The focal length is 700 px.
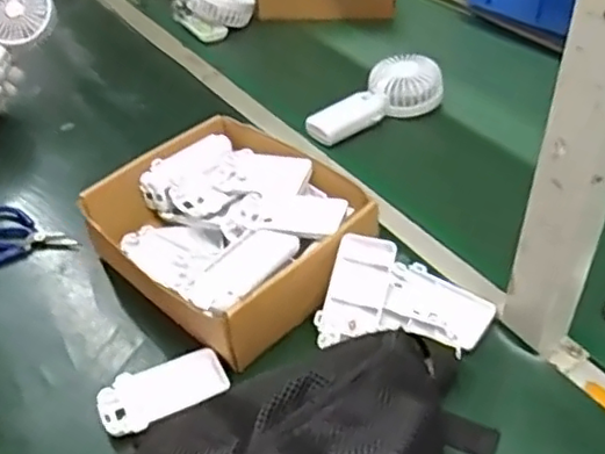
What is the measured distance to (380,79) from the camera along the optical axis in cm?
83.7

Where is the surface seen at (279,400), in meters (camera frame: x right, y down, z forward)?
(-0.015, 0.109, 0.444)

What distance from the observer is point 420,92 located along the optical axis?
832 mm

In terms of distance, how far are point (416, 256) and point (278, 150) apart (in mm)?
164

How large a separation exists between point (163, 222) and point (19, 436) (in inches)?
9.24

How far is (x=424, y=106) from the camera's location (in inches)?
32.92

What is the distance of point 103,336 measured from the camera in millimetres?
579

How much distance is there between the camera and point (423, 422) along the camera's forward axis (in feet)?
1.54

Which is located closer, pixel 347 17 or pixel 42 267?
pixel 42 267

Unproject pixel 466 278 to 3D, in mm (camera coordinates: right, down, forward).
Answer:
(142, 44, 616)

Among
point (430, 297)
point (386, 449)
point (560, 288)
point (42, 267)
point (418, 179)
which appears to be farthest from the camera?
point (418, 179)

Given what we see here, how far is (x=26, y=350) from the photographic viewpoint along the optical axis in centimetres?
58.5

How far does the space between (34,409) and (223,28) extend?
25.56 inches

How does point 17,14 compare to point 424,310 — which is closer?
point 424,310

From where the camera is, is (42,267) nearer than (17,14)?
Yes

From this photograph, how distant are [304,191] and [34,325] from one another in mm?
265

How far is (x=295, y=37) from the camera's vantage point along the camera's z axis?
1019 mm

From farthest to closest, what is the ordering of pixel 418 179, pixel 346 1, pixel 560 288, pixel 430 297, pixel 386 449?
pixel 346 1 → pixel 418 179 → pixel 430 297 → pixel 560 288 → pixel 386 449

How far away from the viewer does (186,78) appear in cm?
93.5

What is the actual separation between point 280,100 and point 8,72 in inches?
13.48

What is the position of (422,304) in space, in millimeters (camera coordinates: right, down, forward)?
(96, 63, 573)

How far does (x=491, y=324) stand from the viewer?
0.57m

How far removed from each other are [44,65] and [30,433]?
1.831 ft
